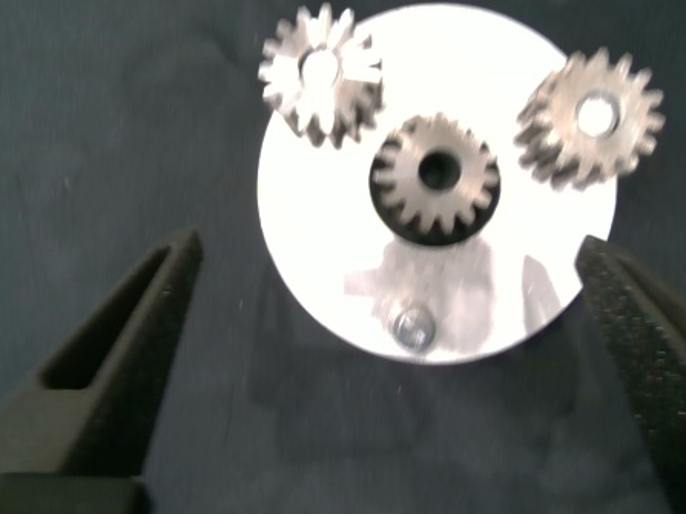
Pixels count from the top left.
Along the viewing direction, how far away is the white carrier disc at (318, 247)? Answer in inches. 7.6 inches
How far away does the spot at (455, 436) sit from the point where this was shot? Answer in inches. 7.8 inches
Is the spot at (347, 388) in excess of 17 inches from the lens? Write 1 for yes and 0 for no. 0
